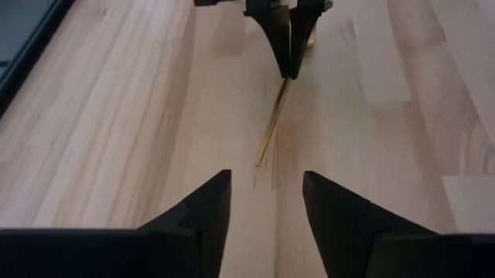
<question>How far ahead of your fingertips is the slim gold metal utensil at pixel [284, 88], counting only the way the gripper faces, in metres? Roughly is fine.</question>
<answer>0.19 metres.</answer>
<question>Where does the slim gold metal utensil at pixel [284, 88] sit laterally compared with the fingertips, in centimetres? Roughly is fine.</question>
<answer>3 centimetres right.</answer>
